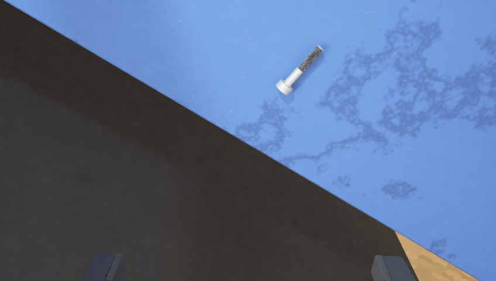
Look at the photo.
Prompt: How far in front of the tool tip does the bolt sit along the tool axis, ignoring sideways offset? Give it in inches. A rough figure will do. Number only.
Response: 6

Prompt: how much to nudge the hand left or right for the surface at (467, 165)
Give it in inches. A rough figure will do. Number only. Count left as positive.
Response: -7

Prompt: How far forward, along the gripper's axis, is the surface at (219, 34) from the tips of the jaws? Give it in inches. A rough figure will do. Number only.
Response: 7

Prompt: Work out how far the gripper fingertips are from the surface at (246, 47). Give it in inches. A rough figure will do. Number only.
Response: 7

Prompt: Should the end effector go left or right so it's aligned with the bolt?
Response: right

